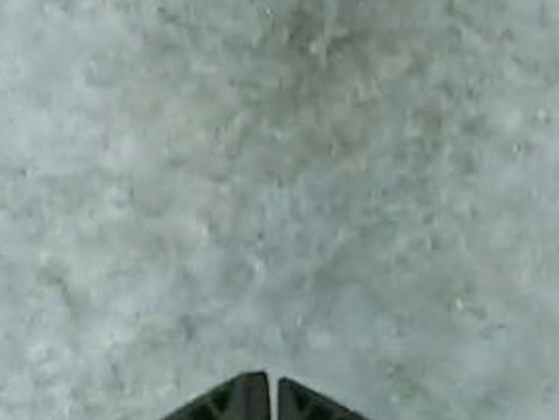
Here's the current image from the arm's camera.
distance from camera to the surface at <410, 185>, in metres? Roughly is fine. 0.26
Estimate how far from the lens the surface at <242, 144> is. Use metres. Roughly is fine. 0.27
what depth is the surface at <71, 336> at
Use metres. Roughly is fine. 0.28
